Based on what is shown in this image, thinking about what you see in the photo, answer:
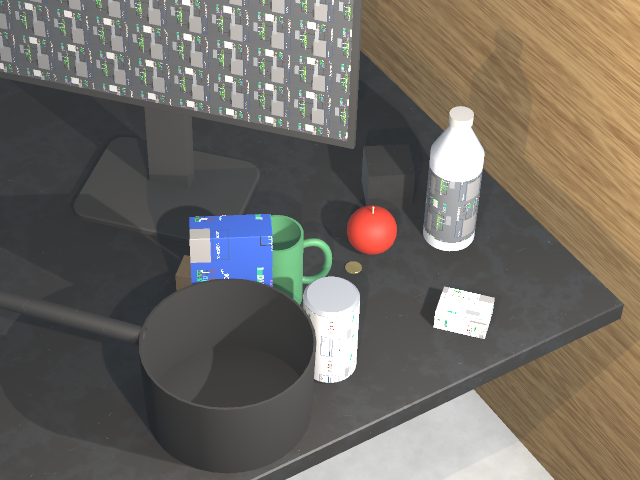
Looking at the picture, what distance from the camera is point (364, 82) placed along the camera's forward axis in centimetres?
229.8

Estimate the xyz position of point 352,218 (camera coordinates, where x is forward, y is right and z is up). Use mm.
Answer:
(2016, 42, 28)

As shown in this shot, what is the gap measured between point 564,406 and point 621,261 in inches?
15.09

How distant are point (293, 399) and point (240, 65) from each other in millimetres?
437

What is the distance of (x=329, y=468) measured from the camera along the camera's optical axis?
2.698m

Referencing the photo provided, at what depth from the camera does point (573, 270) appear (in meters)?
2.026

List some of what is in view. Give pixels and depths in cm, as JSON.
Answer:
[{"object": "can", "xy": [333, 326], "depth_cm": 180.5}, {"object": "pot", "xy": [214, 367], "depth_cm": 188.7}]

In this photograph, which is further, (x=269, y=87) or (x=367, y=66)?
(x=367, y=66)

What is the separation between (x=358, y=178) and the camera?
2.145m

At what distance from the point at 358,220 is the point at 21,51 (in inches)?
19.00

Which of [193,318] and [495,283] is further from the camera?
[495,283]

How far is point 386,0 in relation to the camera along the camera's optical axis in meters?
2.599

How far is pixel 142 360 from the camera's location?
5.724 ft

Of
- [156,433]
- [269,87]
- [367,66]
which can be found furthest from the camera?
[367,66]

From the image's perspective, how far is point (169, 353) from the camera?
187.1 centimetres

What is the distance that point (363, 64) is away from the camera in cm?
232.9

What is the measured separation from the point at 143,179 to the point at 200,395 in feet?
1.270

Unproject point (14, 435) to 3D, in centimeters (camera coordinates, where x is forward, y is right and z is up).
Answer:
(181.1, -35.2, -22.6)
